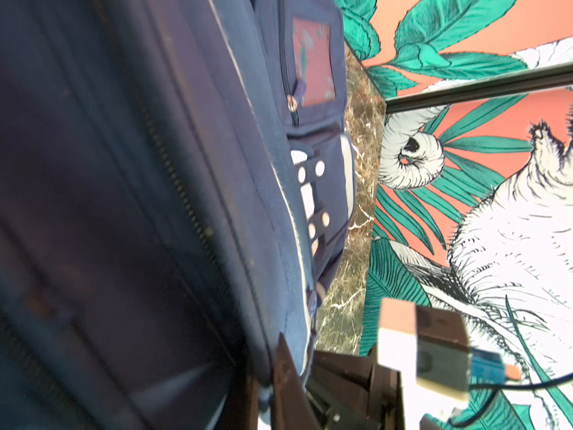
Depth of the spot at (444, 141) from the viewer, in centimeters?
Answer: Seen from the camera, the spot at (444, 141) lies at a depth of 68 cm.
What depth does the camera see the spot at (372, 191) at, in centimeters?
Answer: The spot at (372, 191) lies at roughly 66 cm from the camera.
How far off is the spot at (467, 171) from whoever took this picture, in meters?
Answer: The range from the camera to the spot at (467, 171) is 0.64 m.
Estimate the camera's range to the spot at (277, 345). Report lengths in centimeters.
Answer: The depth of the spot at (277, 345) is 8 cm.
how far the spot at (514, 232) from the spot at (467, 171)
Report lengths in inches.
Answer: The direct distance between the spot at (514, 232) and the spot at (467, 171) works out to 6 in.
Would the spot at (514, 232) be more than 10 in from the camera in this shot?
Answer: yes
